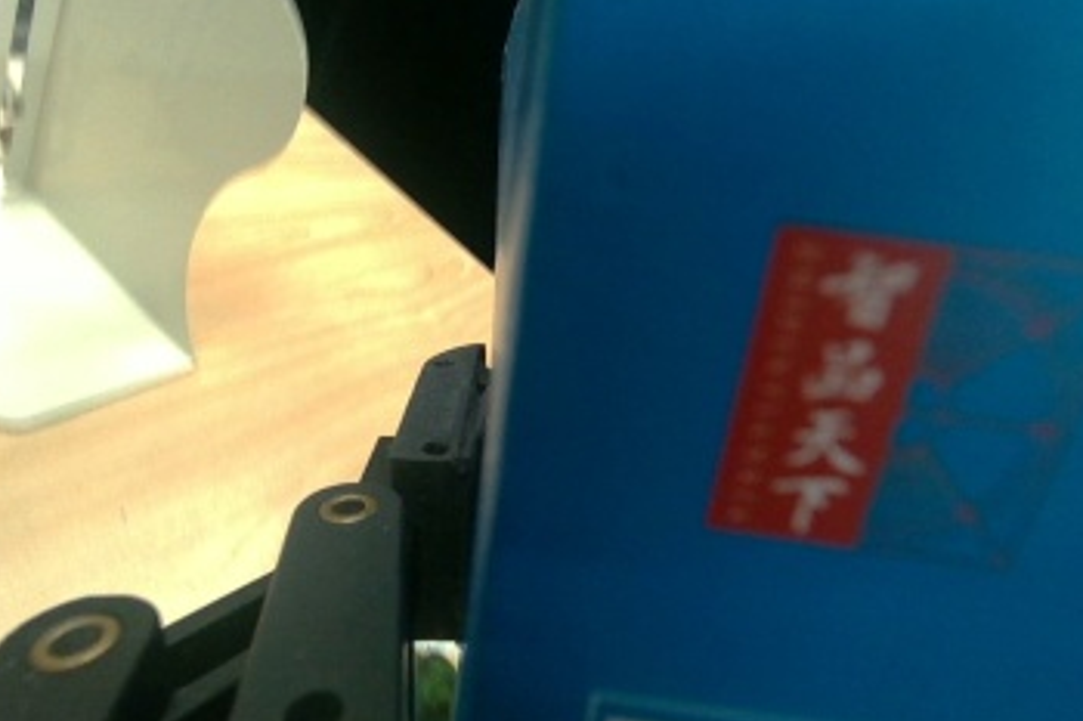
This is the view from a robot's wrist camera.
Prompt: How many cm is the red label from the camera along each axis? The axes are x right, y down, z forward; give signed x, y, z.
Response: (2.4, -0.5, 4.8)

